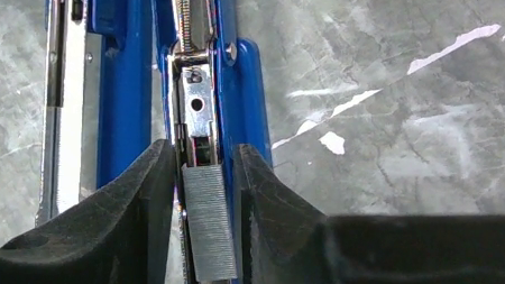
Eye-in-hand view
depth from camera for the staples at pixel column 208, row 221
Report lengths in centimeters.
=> It's 14.1 cm away.
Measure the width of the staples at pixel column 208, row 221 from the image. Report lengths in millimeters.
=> roughly 12 mm
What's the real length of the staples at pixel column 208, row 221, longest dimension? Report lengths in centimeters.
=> 3.2 cm, roughly.
